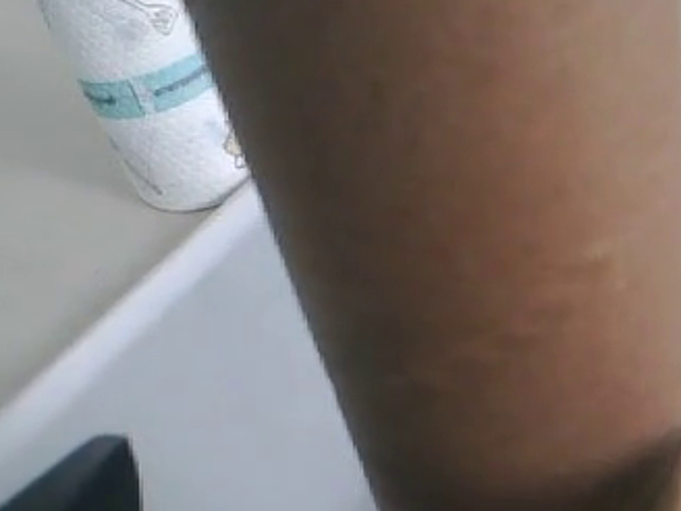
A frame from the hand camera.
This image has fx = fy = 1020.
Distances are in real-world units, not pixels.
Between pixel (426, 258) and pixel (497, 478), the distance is three centimetres.
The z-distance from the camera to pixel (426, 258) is ten centimetres.
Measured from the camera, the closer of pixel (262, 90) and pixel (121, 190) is pixel (262, 90).
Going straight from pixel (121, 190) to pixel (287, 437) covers twenty-three centimetres.
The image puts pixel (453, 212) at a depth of ten centimetres.
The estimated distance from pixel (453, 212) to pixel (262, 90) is two centimetres.
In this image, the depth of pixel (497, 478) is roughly twelve centimetres.
